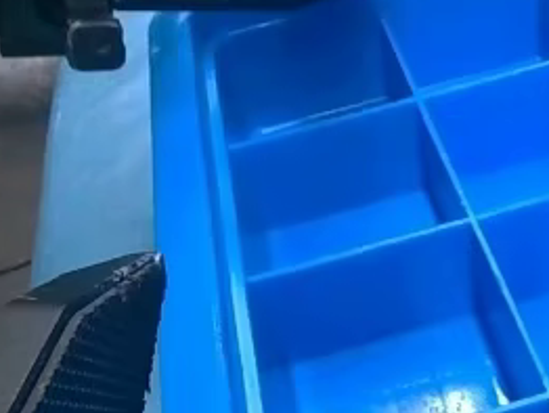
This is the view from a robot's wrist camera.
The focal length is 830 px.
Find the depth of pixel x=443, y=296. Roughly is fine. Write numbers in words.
Twenty centimetres
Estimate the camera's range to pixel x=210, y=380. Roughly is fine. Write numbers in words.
Fifteen centimetres
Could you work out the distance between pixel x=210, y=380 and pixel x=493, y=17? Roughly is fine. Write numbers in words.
Sixteen centimetres
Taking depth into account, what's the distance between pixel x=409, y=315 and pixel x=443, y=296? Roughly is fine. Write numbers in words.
One centimetre
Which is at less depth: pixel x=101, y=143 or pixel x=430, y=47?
Pixel x=430, y=47
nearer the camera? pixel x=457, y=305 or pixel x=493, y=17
Pixel x=457, y=305
